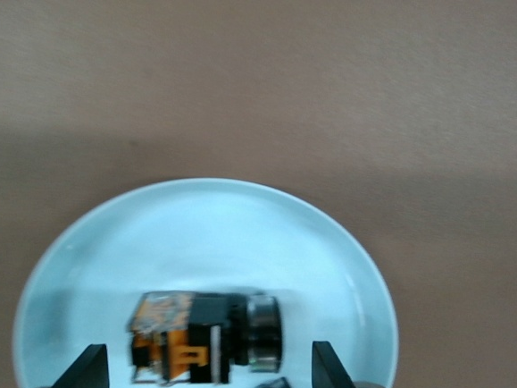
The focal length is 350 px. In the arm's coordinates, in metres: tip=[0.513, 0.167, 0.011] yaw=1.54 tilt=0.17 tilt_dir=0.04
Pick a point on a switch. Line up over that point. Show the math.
Switch: pixel (199, 337)
Going straight down, the gripper lands at: (212, 349)
Gap right in the image ≈ -0.004 m
Gap up in the image ≈ 0.017 m
Image right, in the arm's axes = (cos(yaw), sin(yaw)) = (cos(1.54), sin(1.54)) = (0.031, 1.000)
Image up, in the arm's axes = (-sin(yaw), cos(yaw)) = (-1.000, 0.031)
Move = gap right × image right + gap up × image up = -0.004 × (0.031, 1.000) + 0.017 × (-1.000, 0.031) = (-0.017, -0.003) m
New position = tip + move = (0.513, 0.167) + (-0.017, -0.003) = (0.496, 0.164) m
Length of the move = √((-0.017)² + (-0.003)²) = 0.017 m
Lined up before the move (within 0.02 m)? 0.017 < 0.02, so yes
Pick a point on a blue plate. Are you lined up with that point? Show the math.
Blue plate: pixel (213, 223)
Going straight down, the gripper lands at: (212, 349)
Gap right in the image ≈ 0.002 m
Gap up in the image ≈ 0.056 m
Image right, in the arm's axes = (cos(yaw), sin(yaw)) = (cos(1.54), sin(1.54)) = (0.031, 1.000)
Image up, in the arm's axes = (-sin(yaw), cos(yaw)) = (-1.000, 0.031)
Move = gap right × image right + gap up × image up = 0.002 × (0.031, 1.000) + 0.056 × (-1.000, 0.031) = (-0.056, 0.004) m
New position = tip + move = (0.513, 0.167) + (-0.056, 0.004) = (0.457, 0.171) m
Length of the move = √((-0.056)² + 0.004²) = 0.056 m
Lined up (within 0.02 m)? 0.056 ≥ 0.02, so no
